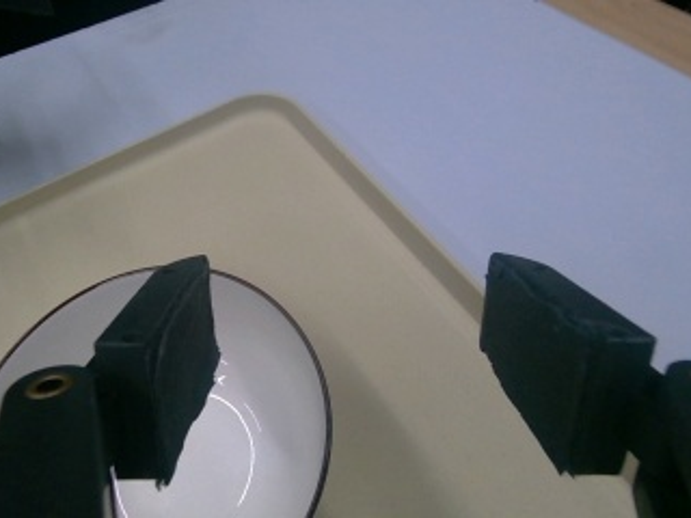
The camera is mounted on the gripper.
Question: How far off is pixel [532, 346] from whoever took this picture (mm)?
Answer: 84

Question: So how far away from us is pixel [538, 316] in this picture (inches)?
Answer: 3.2

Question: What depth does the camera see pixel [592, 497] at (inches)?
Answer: 7.2

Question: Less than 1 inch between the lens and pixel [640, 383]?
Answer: no

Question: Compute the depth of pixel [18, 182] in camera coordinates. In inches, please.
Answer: 11.2

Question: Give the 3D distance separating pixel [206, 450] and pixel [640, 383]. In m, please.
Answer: 0.168

